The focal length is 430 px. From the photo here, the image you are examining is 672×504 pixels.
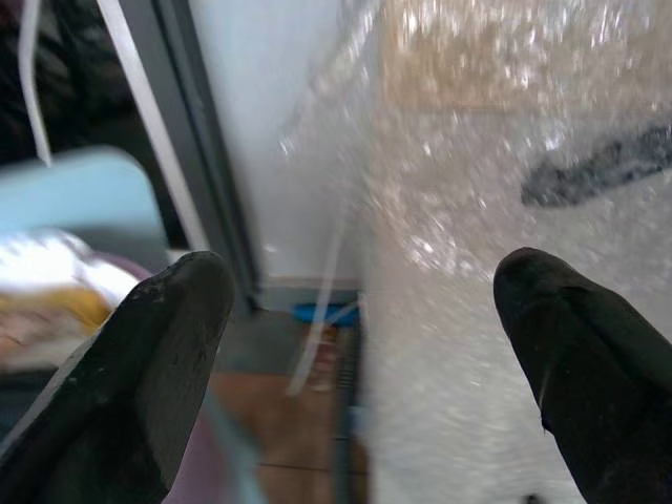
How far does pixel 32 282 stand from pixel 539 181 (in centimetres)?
39.1

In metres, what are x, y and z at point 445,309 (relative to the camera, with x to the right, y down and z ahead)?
(0.054, 0.030, 0.220)

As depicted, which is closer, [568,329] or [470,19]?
[568,329]

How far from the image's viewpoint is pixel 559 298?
76 mm

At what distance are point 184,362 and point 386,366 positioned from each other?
20.4cm

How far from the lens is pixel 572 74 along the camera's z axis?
14.7 centimetres

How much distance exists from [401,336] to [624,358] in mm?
184

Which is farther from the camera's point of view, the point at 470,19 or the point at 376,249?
the point at 376,249

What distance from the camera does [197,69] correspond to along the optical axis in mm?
721

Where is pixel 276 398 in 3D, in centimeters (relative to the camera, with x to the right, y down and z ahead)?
(-13.2, 30.8, 89.3)

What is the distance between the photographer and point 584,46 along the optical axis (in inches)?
5.60

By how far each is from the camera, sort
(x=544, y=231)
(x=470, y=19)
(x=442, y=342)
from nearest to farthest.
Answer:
(x=470, y=19) → (x=544, y=231) → (x=442, y=342)

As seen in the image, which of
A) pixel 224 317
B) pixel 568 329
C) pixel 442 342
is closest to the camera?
pixel 568 329

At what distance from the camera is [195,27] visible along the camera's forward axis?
67.8cm

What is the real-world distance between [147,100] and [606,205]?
762mm

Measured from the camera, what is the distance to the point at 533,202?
0.175 meters

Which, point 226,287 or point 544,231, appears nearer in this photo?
point 226,287

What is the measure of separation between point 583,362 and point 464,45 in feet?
0.399

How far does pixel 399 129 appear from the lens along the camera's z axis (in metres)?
0.173

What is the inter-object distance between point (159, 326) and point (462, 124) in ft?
0.454

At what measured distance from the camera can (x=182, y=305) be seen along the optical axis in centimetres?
7.3

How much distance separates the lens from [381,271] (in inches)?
8.68

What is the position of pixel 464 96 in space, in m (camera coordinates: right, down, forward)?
(0.047, -0.058, 0.159)
